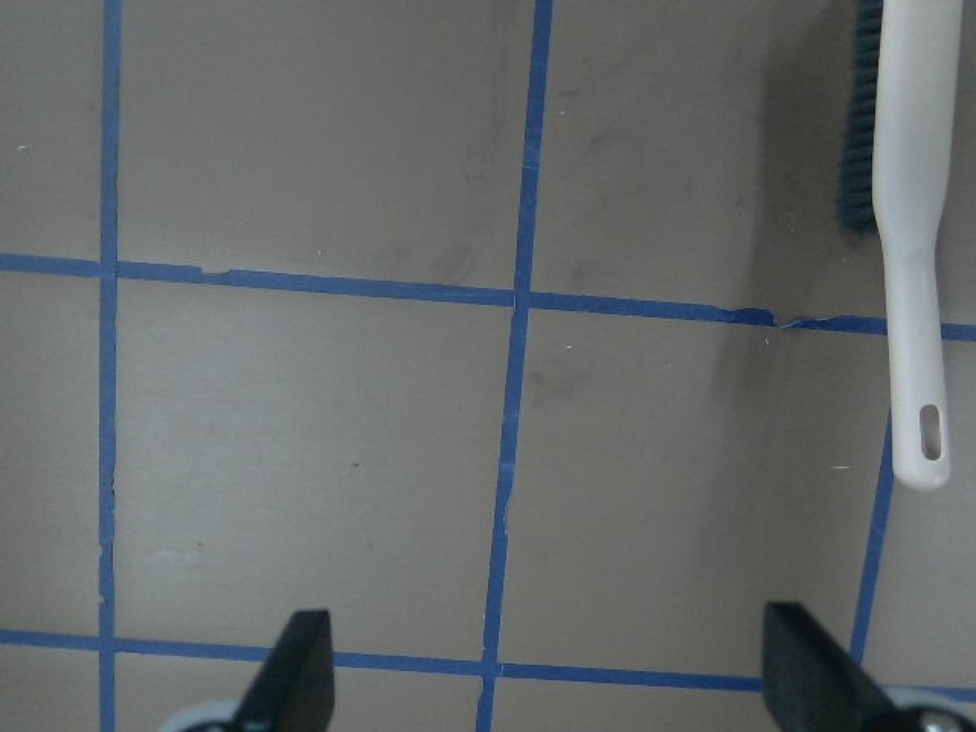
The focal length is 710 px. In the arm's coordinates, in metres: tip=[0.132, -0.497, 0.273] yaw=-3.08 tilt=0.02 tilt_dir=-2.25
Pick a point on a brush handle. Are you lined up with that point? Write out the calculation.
Brush handle: at (920, 29)
Going straight down, the gripper lands at: (507, 424)
Offset right in the image ≈ 0.208 m
Offset up in the image ≈ 0.210 m
Image right, in the arm's axes = (cos(yaw), sin(yaw)) = (cos(-3.08), sin(-3.08)) = (-0.998, -0.062)
Image up, in the arm's axes = (-sin(yaw), cos(yaw)) = (0.062, -0.998)
Move = offset right × image right + offset up × image up = 0.208 × (-0.998, -0.062) + 0.210 × (0.062, -0.998) = (-0.195, -0.222) m
Goal = tip + move = (0.132, -0.497) + (-0.195, -0.222) = (-0.063, -0.719) m
Length of the move = √((-0.195)² + (-0.222)²) = 0.295 m
Lined up (within 0.02 m)? 0.295 ≥ 0.02, so no
